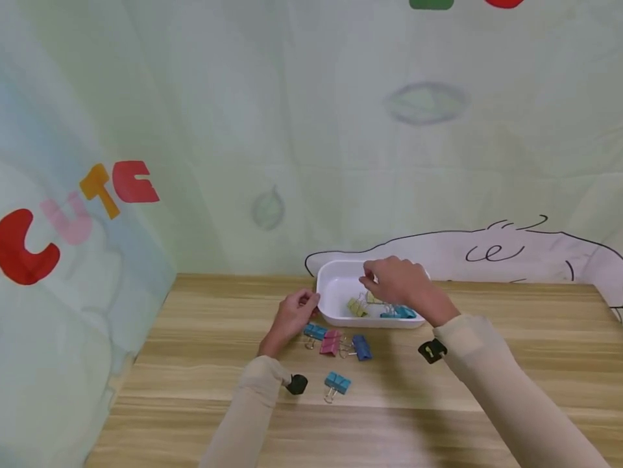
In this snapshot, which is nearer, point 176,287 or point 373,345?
point 373,345

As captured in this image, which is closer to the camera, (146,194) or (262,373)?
(262,373)

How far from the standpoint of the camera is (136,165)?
55.6 cm

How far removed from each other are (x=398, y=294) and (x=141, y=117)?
48.4 cm

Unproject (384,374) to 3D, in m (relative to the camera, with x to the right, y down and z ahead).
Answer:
(0.139, 0.294, 0.597)

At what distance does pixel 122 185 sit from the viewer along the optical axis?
0.568 metres

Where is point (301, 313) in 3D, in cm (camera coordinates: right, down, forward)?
(-1.8, 16.3, 58.4)

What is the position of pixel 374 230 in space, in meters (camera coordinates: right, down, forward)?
(0.130, -0.008, 0.651)

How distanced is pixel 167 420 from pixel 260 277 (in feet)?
1.118

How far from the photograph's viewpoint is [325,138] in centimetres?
49.6

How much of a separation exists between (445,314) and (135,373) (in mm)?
573

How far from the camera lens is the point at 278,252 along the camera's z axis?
71.0 cm

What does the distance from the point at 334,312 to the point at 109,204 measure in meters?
0.487

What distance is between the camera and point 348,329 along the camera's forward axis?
65.6 centimetres

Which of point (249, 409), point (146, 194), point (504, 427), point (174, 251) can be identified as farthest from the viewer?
point (174, 251)

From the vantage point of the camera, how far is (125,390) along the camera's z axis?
59.0 cm

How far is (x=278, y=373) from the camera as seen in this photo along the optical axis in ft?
1.625

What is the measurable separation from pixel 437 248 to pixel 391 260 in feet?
0.731

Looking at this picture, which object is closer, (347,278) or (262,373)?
(262,373)

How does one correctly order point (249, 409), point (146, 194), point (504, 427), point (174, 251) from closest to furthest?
point (504, 427), point (249, 409), point (146, 194), point (174, 251)

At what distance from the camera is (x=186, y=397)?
1.944 feet

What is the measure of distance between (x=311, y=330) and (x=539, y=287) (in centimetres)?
53.9

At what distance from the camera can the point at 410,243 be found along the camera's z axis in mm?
679
